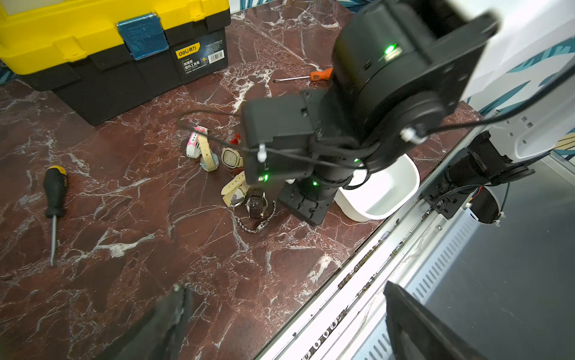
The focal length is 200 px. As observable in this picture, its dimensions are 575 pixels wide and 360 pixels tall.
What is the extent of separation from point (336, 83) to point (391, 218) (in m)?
0.332

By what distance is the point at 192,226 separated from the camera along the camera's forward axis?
356 mm

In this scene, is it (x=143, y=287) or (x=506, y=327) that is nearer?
(x=143, y=287)

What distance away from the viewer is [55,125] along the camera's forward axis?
0.402 metres

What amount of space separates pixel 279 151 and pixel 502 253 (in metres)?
0.529

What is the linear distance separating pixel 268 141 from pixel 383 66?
0.079 m

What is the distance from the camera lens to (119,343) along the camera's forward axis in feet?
0.203

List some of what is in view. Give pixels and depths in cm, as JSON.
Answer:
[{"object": "black-and-yellow screwdriver", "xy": [54, 199], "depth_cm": 33.0}, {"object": "orange-handled screwdriver", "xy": [317, 75], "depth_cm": 53.4}]

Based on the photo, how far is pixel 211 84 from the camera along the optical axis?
1.632 feet

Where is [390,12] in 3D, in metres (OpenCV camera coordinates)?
(0.063, -0.095, 0.122)

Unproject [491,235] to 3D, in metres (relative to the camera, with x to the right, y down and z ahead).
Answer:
(0.425, 0.109, 0.416)

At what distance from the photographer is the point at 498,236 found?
1.363 feet

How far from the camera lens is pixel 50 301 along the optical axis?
290 millimetres

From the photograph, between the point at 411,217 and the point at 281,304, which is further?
the point at 411,217

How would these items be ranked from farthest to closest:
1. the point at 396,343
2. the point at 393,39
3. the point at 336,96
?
the point at 336,96
the point at 393,39
the point at 396,343

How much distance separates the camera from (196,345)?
0.952 ft

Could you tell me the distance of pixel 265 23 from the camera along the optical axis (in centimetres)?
63.0

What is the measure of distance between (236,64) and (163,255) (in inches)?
18.00
